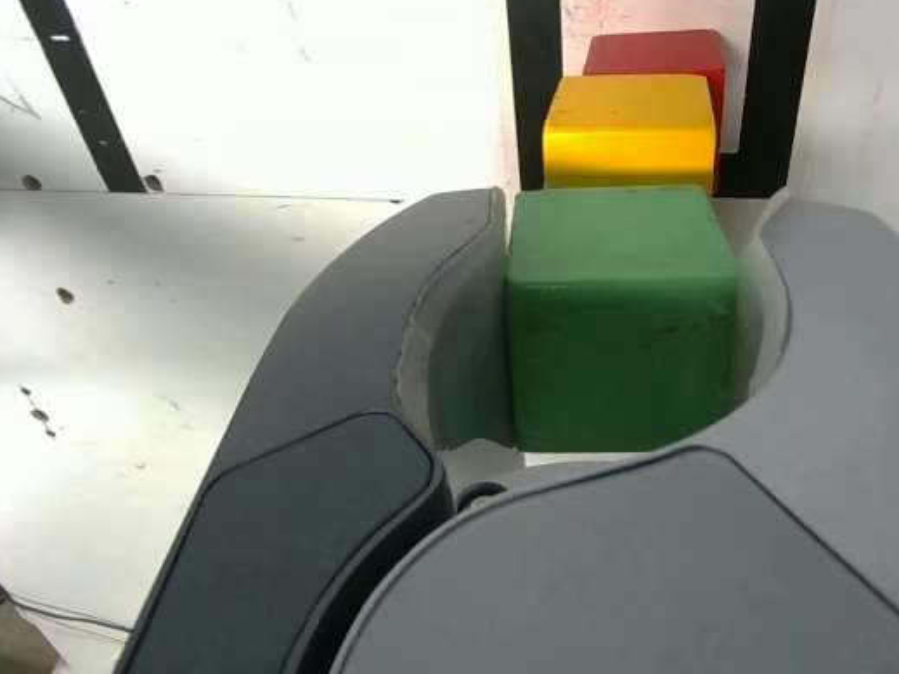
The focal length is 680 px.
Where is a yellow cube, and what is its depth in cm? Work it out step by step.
Position in the image: (641, 129)
Opposite edges: (545, 128), (716, 135)
Size in the image = sqrt((716 - 545)^2 + (135 - 128)^2) = 171 px
Actual size: about 4.0 cm
Distance = focal length * actual size / size in the image = 680 * 4.0 / 171 = 15.9 cm
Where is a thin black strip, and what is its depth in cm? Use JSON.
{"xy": [45, 6], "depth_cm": 25.7}
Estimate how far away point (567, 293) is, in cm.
10.9
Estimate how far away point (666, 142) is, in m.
0.157
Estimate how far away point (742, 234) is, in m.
0.258
